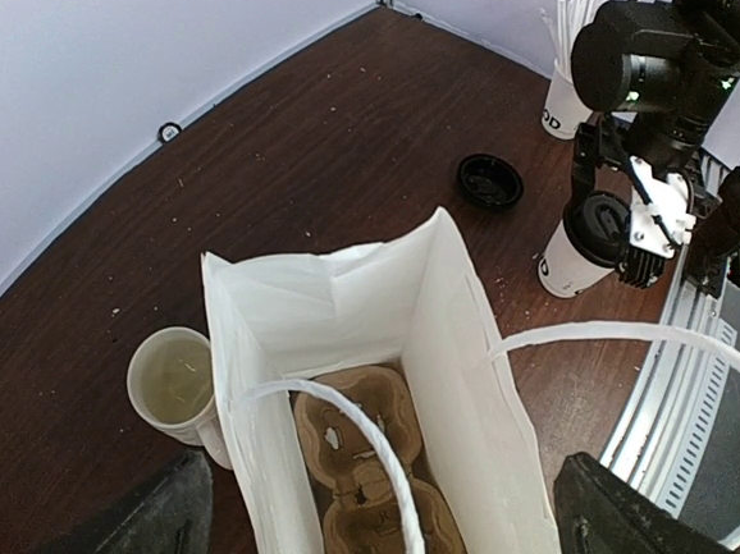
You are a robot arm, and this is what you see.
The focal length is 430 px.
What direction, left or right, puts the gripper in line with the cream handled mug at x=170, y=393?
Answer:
Left, as far as I can tell.
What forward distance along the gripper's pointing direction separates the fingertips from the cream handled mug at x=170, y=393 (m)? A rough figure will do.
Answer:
0.22 m ahead.
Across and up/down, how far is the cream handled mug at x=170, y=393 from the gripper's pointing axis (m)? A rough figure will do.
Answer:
The gripper should go 0.21 m to the left and 0.18 m down.
